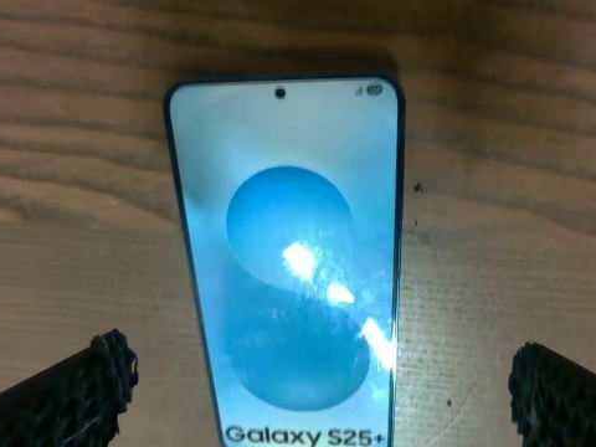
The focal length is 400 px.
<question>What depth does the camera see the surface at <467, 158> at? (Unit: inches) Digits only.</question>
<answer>5.2</answer>
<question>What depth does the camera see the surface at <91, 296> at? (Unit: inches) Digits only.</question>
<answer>6.5</answer>
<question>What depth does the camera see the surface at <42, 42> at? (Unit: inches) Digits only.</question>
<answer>5.3</answer>
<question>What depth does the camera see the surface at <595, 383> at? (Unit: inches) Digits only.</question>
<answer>2.7</answer>
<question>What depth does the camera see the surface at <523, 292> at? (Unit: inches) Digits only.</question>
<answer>5.8</answer>
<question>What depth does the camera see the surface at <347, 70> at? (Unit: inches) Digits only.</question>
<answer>5.0</answer>
